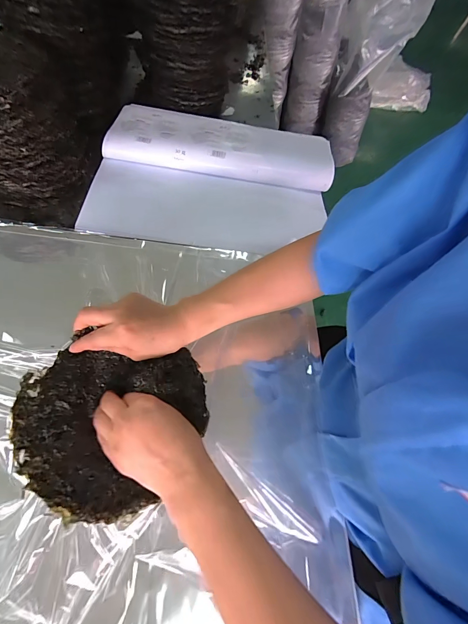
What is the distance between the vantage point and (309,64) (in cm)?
157.0

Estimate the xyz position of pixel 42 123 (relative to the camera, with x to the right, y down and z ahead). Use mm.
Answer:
(-296, -292, 421)

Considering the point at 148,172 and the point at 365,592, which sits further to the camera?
the point at 148,172

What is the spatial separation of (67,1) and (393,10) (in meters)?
1.584

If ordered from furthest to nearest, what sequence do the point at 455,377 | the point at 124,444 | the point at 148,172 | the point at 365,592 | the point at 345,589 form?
the point at 148,172 → the point at 345,589 → the point at 365,592 → the point at 124,444 → the point at 455,377

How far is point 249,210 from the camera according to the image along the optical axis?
0.654 meters

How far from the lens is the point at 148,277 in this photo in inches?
19.94

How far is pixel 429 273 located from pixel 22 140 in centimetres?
54.0

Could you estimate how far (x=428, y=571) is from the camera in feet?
0.867

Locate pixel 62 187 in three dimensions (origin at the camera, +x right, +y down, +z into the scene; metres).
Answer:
(-0.321, -0.234, 0.531)

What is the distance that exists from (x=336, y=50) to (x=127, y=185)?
5.319 ft

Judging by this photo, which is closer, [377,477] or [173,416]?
[377,477]

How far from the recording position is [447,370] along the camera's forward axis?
217mm

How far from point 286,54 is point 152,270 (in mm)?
1682

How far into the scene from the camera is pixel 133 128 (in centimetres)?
63.9

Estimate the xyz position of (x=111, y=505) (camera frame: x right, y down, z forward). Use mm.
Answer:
(-117, 175, 310)

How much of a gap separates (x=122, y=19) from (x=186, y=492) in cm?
80.2

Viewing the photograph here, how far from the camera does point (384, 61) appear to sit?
58.67 inches

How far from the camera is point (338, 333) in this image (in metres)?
0.609

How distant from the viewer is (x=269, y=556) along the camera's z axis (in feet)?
0.917

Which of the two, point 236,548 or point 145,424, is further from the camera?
point 145,424

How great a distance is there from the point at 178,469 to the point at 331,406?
0.688ft

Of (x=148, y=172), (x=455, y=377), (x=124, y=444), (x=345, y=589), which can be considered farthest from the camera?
(x=148, y=172)
